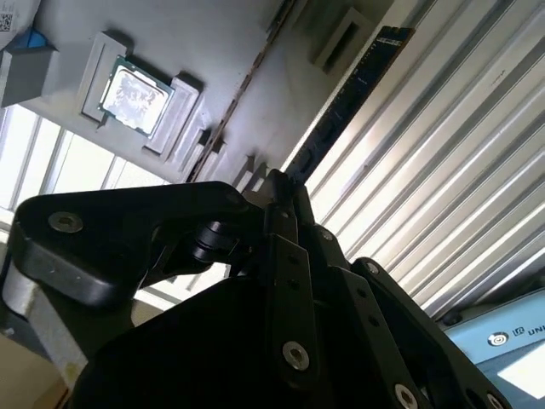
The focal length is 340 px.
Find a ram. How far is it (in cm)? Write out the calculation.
Location: (351, 93)
Endpoints: (292, 177), (400, 28)
Size in the image = √((400 − 292)² + (177 − 28)²) = 184 px
Physical size ≈ 7.1 cm
Depth = focal length × physical size ÷ size in the image = 340 × 7.1 ÷ 184 = 13.1 cm
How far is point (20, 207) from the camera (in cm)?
7.0
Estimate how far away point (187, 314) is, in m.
0.073
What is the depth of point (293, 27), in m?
0.197
